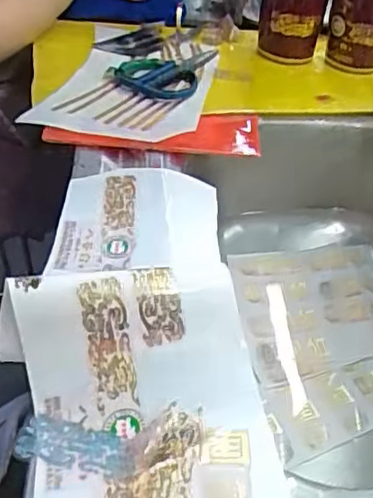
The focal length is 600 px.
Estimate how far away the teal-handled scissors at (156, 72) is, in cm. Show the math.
Opposite edges: (109, 71), (214, 59)
Real span across the line of sight ≈ 12.6 cm
Span in pixels = √((214 - 109)² + (71 - 59)²) = 106 px
Depth = focal length × real span / span in pixels = 600 × 12.6 / 106 = 71.3 cm
